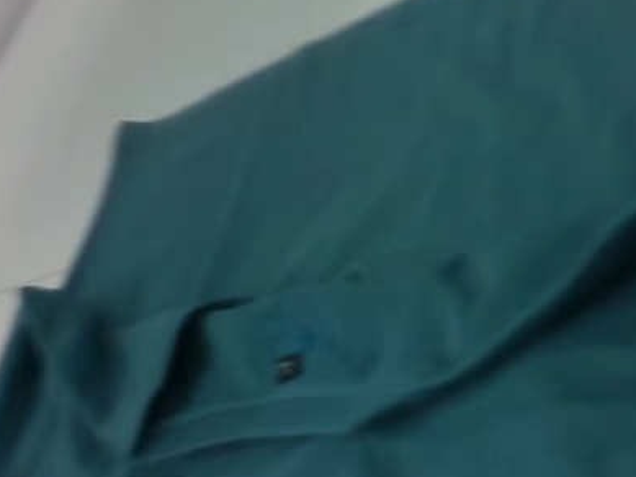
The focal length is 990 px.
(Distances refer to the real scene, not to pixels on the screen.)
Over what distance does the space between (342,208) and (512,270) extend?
5.52 inches

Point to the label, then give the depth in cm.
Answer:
(290,363), 47.6 cm

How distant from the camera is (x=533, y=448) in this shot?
34.8cm

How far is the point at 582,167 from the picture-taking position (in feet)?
1.36

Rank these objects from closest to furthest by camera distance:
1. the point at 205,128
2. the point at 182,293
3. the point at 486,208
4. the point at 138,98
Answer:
the point at 486,208 < the point at 182,293 < the point at 205,128 < the point at 138,98

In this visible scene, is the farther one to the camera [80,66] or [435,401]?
[80,66]

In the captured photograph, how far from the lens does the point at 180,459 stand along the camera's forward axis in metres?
0.49

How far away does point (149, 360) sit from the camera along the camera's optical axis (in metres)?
0.54

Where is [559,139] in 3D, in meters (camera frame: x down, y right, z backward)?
(-0.044, 0.108, -0.436)

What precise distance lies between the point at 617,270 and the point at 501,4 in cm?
22.1

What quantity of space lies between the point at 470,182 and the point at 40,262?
16.08 inches

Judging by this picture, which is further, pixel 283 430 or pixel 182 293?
pixel 182 293

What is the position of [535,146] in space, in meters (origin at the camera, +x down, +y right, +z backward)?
(-0.042, 0.099, -0.445)

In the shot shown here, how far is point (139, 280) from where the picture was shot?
62.9 centimetres

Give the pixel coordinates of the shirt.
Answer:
(515, 414)

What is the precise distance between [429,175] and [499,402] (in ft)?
0.50

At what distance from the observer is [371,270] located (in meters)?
0.48

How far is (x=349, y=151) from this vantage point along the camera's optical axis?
1.822ft

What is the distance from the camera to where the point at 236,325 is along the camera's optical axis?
50.2 centimetres
